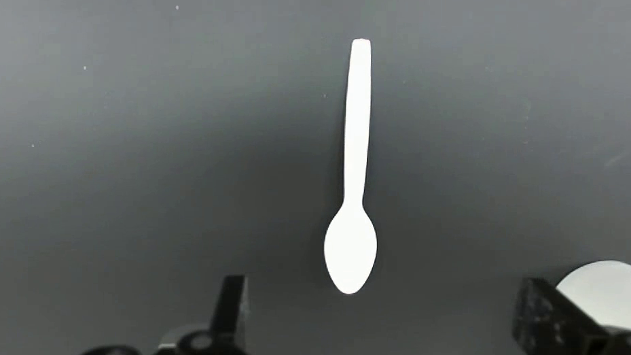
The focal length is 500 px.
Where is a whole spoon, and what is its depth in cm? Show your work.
Position in the image: (357, 152)
Edge pixels: (350, 54), (350, 294)
Span in the image = 294 − 54 = 240 px
Actual span ≈ 14.4 cm
Distance = focal length × actual span / span in the image = 500 × 14.4 / 240 = 30.0 cm
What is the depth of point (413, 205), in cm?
30.6
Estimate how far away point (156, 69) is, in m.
0.28
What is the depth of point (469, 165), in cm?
30.0
